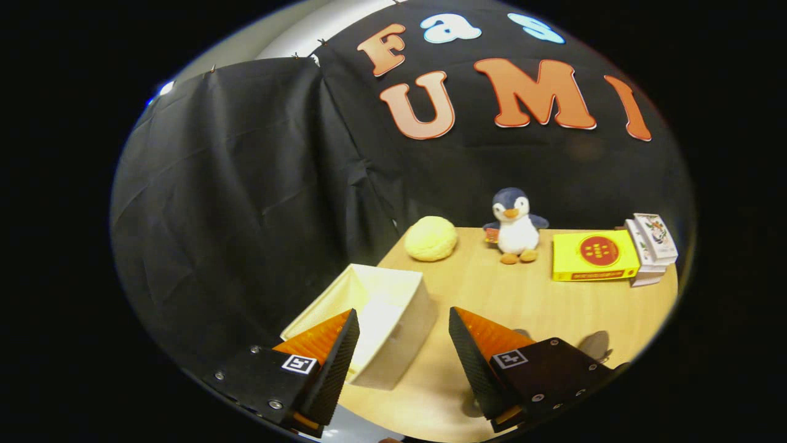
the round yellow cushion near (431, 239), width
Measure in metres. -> About 0.180 m.
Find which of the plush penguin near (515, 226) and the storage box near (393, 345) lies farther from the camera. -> The plush penguin is further.
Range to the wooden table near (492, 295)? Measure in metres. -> 0.443 m from the camera.
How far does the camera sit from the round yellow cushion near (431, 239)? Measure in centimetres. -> That's 60.1 cm.
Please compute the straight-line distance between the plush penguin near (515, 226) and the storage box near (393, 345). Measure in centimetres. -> They're about 44.8 cm apart.
